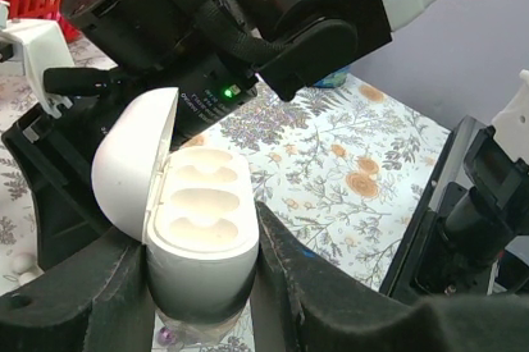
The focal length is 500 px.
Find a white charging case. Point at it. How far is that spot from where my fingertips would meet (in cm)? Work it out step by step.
Where the fingertips would meet: at (203, 210), depth ≈ 14.9 cm
White charging case: at (185, 202), depth ≈ 11.5 cm
Ahead = object depth - fingertip depth = 11.5 - 14.9 = -3.4 cm
Right of the fingertips ≈ -0.4 cm
Down from the fingertips ≈ -0.6 cm
Distance = √(ahead² + right² + down²) = √((-3.4)² + (-0.4)² + (-0.6)²) = 3.5 cm
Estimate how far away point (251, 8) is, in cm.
29.1
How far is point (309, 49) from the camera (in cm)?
26.0
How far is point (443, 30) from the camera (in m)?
0.717
